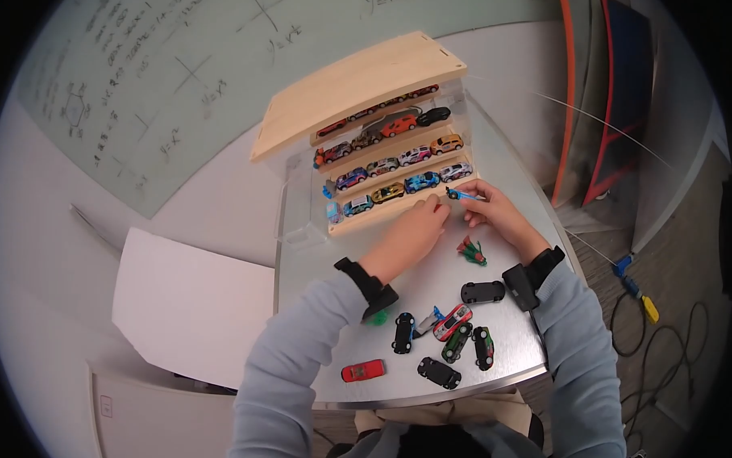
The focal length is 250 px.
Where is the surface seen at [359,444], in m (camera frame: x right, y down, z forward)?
(-0.008, 0.339, 0.281)

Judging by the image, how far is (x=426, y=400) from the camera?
43.3 centimetres

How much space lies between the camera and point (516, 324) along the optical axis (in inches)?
11.77

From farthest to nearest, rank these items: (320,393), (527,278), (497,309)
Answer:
(320,393) → (497,309) → (527,278)

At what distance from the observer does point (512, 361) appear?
27.6 cm

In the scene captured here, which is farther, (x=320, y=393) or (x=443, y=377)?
(x=320, y=393)

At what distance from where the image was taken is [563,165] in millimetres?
768

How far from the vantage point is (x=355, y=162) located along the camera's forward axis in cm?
60.4

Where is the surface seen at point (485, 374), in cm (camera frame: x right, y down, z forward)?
(17.6, 20.9, 28.3)

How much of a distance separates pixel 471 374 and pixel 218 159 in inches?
37.39

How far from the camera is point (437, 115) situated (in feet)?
1.411

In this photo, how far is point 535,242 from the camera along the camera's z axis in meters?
0.294

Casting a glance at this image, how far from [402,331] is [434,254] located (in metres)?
0.147

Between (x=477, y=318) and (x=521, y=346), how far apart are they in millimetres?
85

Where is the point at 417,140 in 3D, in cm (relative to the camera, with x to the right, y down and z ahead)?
(10.0, -17.3, 45.3)

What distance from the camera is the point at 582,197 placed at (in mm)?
848

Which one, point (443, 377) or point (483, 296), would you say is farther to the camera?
point (483, 296)

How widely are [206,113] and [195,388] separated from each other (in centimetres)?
211.9

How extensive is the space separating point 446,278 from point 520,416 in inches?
14.99

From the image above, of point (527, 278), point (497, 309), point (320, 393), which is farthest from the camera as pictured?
point (320, 393)

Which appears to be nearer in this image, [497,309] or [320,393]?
[497,309]

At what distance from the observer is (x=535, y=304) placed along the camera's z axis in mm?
275

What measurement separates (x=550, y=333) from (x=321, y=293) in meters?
0.323
